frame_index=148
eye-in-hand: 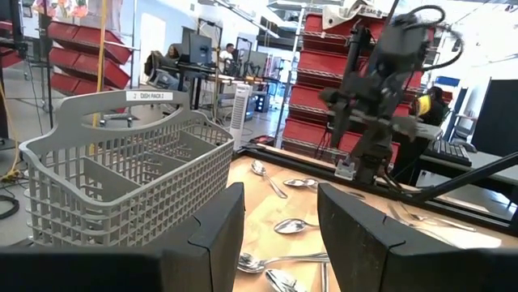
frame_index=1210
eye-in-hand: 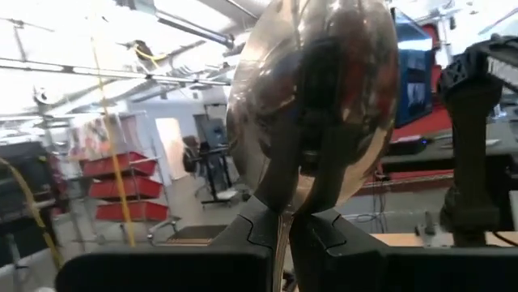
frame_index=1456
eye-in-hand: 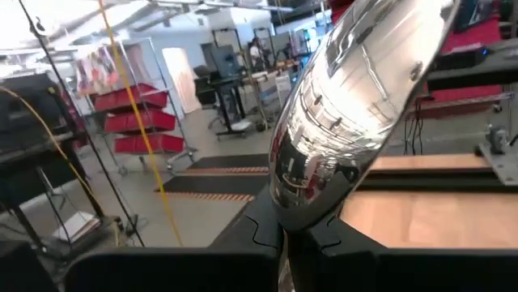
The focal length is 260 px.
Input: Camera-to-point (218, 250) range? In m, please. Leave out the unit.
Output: 0.04
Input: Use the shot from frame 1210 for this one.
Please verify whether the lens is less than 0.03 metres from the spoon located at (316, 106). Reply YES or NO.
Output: NO
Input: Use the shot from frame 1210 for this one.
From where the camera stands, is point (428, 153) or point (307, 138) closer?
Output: point (307, 138)
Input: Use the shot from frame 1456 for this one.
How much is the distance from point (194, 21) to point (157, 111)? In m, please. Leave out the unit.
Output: 2.31
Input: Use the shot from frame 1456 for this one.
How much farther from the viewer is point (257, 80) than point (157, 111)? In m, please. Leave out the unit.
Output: 1.32
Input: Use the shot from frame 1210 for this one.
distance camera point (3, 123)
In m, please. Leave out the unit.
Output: 3.09
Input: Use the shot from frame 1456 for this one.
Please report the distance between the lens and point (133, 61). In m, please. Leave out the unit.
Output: 3.21
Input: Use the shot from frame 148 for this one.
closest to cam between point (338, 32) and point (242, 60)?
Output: point (338, 32)
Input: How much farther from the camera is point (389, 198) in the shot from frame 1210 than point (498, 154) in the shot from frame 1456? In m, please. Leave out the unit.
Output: 1.94
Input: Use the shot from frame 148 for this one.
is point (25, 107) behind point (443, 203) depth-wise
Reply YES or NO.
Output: YES
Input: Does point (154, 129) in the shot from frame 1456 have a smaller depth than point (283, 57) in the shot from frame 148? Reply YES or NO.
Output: YES
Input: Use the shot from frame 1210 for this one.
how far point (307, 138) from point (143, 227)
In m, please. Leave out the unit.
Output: 3.81
